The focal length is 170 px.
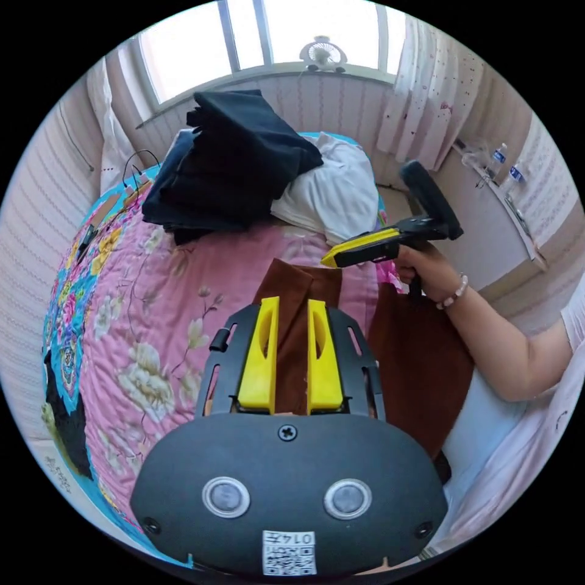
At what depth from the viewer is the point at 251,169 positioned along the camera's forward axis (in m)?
0.28

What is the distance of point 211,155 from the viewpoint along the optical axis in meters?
0.25

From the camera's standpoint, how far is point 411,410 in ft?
0.80

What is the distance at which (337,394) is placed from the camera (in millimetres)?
65

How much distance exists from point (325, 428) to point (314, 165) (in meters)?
0.49

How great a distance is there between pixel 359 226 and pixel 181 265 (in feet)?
1.44

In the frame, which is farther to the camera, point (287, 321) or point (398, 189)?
point (398, 189)

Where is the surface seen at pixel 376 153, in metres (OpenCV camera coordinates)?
(0.721, -1.288, 1.106)

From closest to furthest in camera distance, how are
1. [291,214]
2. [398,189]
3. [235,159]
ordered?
[235,159], [291,214], [398,189]

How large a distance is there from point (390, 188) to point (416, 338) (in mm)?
1821

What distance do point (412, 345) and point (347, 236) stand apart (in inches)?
10.00

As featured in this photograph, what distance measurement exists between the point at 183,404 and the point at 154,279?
0.32m

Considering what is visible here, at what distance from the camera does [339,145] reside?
38.3 cm

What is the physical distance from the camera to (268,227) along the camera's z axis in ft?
1.24

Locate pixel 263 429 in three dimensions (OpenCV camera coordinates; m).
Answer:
(-0.011, 0.044, 0.047)

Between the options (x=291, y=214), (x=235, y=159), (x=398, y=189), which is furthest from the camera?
(x=398, y=189)

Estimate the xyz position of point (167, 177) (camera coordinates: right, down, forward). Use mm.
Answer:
(-283, -264, 258)

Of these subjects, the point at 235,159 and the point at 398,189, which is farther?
the point at 398,189

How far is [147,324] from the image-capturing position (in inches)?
12.98

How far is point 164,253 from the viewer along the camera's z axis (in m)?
0.40

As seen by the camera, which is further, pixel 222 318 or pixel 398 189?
pixel 398 189

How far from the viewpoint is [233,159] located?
26.2cm

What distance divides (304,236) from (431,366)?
374mm
